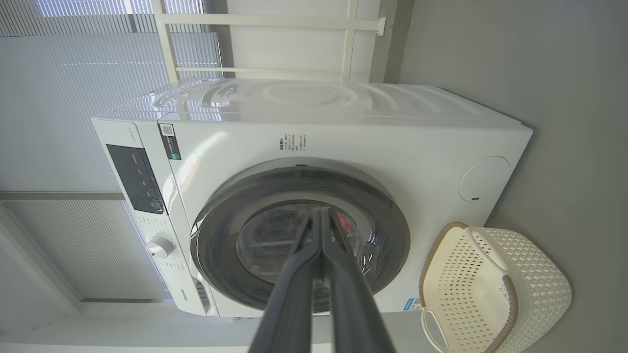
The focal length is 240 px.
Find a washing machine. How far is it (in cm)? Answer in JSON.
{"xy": [236, 152], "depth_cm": 40.1}
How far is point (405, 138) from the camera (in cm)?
40.1
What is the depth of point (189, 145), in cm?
39.1
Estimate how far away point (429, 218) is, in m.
0.51
